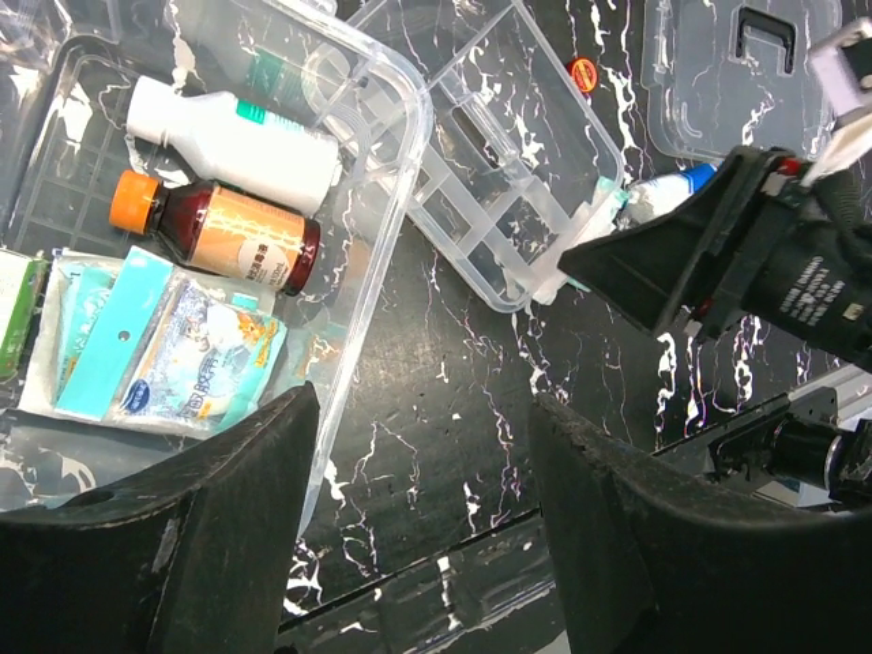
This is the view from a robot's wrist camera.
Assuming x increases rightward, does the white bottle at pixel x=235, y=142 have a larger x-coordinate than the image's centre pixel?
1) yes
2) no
2
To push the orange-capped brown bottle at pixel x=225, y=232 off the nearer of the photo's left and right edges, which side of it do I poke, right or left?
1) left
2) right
2
